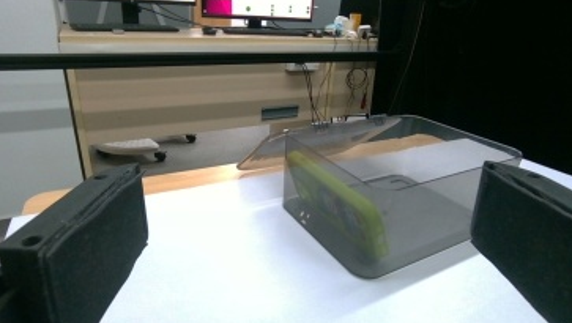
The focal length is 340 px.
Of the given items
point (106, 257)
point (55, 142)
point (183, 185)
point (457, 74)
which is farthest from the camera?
point (457, 74)

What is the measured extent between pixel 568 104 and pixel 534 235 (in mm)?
1480

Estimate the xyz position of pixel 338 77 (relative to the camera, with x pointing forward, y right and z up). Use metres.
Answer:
(1.803, 0.272, 0.441)

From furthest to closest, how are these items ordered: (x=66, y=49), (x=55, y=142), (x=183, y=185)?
(x=55, y=142) → (x=66, y=49) → (x=183, y=185)

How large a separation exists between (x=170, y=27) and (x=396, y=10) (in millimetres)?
1009

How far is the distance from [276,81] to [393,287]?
4.663 ft

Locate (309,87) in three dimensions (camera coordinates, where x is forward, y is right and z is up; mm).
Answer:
(1750, 119, 380)

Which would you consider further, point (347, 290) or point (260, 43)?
point (260, 43)

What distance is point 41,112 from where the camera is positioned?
118.7 centimetres

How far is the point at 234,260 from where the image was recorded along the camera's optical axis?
0.338 metres

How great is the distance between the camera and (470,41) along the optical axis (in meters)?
1.492

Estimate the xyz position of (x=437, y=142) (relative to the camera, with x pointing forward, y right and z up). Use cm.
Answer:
(48.6, 21.1, 2.7)

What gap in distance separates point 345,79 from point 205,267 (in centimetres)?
164.9

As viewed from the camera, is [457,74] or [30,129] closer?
[30,129]

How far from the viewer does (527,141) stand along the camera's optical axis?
1.363 meters

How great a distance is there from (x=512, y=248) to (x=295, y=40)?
5.358 ft

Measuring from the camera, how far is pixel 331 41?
1.694 meters

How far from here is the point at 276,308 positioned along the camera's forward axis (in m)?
0.289

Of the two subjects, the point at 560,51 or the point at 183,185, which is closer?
the point at 183,185

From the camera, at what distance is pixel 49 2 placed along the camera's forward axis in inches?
42.32

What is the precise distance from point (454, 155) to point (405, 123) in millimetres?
85

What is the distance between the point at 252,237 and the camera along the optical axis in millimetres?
376

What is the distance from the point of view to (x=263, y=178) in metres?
0.506
